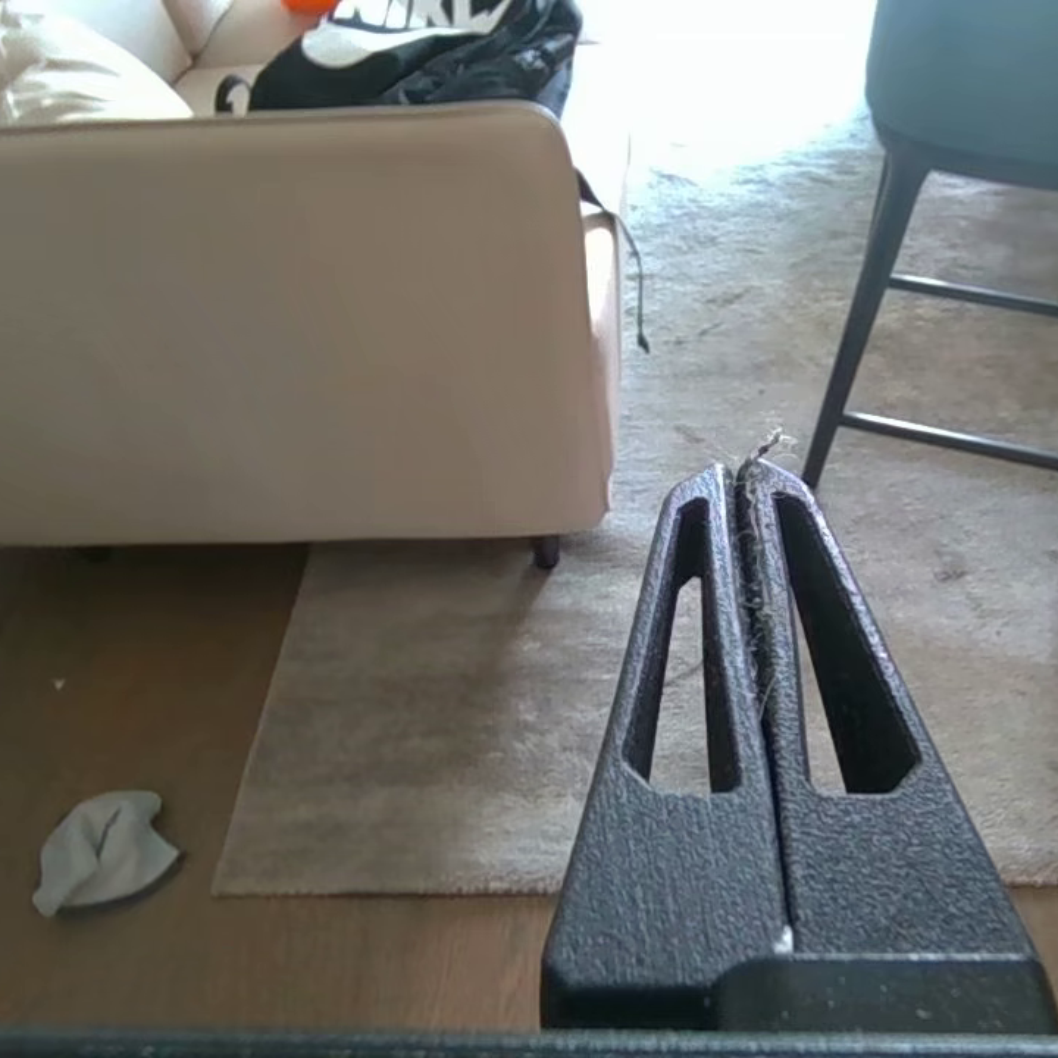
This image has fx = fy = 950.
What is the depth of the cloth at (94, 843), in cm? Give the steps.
Physical size ≈ 11.4 cm
Endpoints: (79, 803), (116, 901)
Apparent size = √((116 - 79)² + (901 - 803)²) = 105 px
Depth = focal length · physical size / apparent size = 950 · 11.4 / 105 = 103.1 cm
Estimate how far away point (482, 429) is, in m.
1.023
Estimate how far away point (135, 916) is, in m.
1.028
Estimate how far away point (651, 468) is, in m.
1.413
